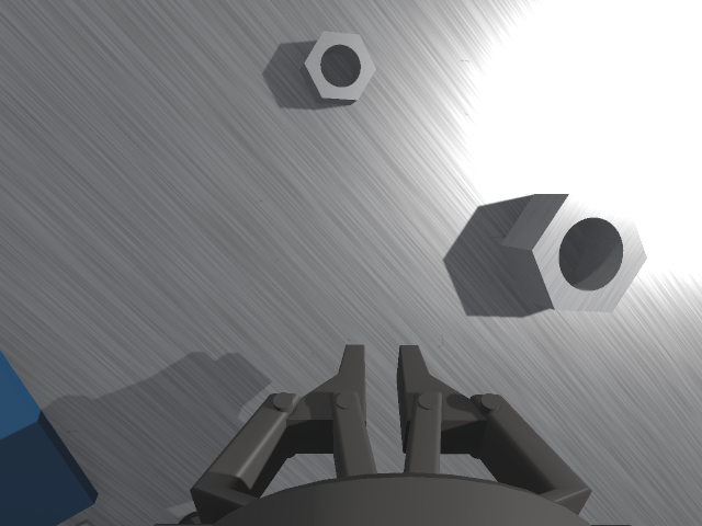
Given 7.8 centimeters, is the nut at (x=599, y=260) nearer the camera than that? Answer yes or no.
no

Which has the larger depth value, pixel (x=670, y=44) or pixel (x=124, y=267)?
pixel (x=670, y=44)

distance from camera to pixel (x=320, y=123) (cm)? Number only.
17.4

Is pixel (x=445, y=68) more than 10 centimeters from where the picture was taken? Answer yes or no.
yes

